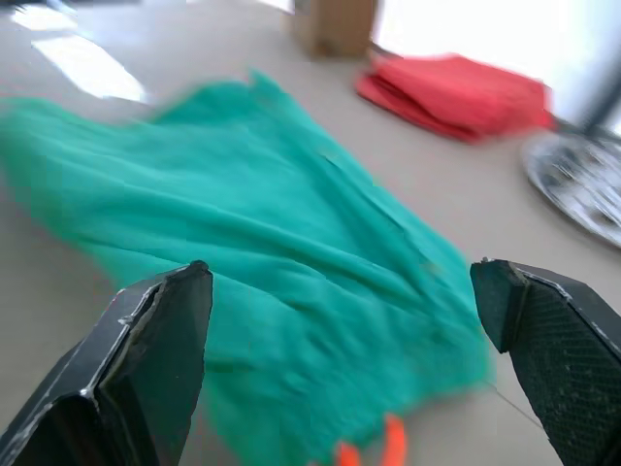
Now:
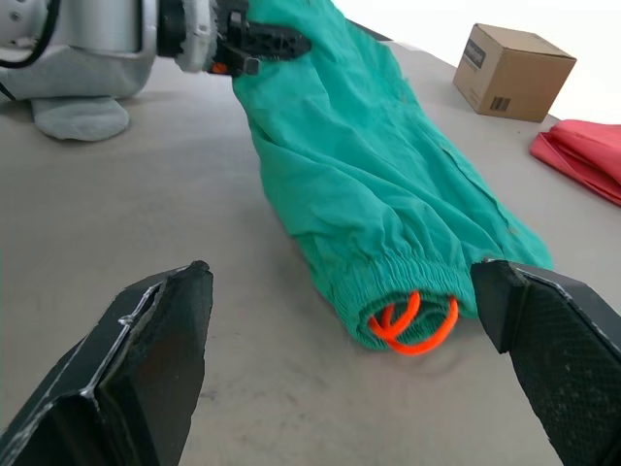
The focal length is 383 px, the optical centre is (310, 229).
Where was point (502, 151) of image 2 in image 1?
[328, 95]
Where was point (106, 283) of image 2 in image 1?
out of view
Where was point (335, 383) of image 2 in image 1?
hidden
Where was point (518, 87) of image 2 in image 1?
[343, 30]
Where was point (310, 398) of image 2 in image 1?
hidden
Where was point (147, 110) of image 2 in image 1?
out of view
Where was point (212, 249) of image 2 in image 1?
out of view
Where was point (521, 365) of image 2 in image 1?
on the gripper
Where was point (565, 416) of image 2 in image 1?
on the gripper
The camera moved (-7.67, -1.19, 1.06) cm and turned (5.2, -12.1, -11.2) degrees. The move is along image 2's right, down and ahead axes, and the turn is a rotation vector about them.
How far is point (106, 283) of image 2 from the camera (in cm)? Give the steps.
Same point in image 1: out of view, so can't triangulate
Depth by eye ≈ 22.5 cm
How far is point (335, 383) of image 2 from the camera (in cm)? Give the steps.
Same point in image 1: hidden, so can't triangulate
Depth by eye ≈ 19.3 cm
